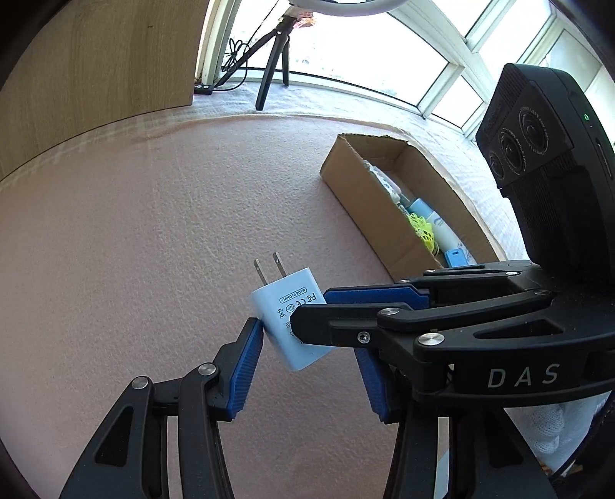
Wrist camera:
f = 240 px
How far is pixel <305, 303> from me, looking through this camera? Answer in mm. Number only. 120
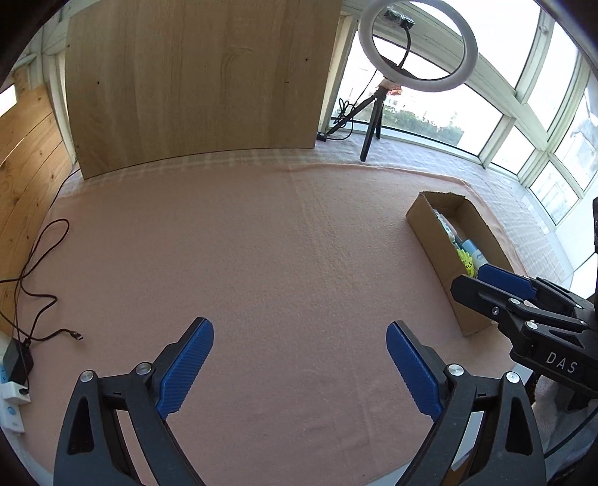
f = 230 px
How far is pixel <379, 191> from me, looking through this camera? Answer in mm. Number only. 439
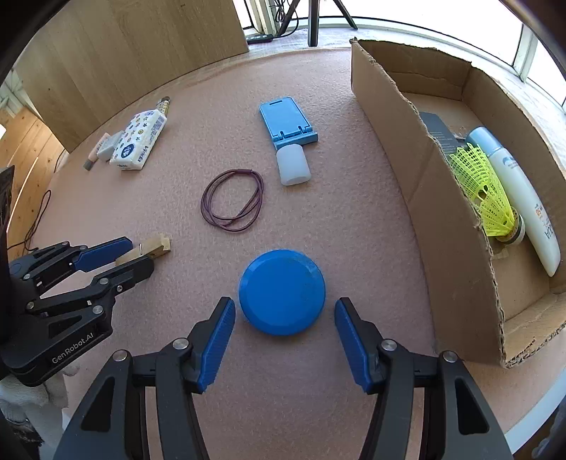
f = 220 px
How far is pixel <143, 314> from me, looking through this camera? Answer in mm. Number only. 143
